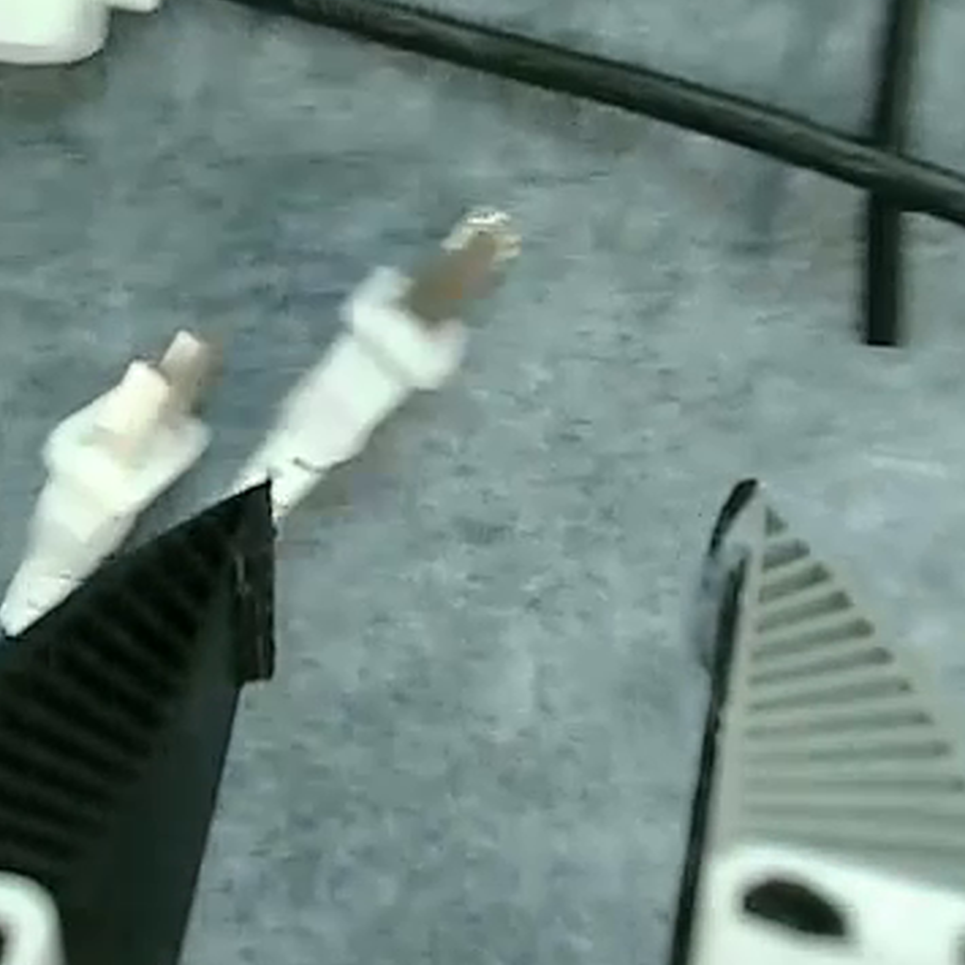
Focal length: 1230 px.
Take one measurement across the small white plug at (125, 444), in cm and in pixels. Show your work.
Real size: about 3.9 cm
Endpoints: (24, 557), (211, 348)
Size in pixels = sqrt((211 - 24)^2 + (557 - 348)^2) = 280 px
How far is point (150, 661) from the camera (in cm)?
10.5
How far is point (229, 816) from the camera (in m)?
0.185
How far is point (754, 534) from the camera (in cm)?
11.7
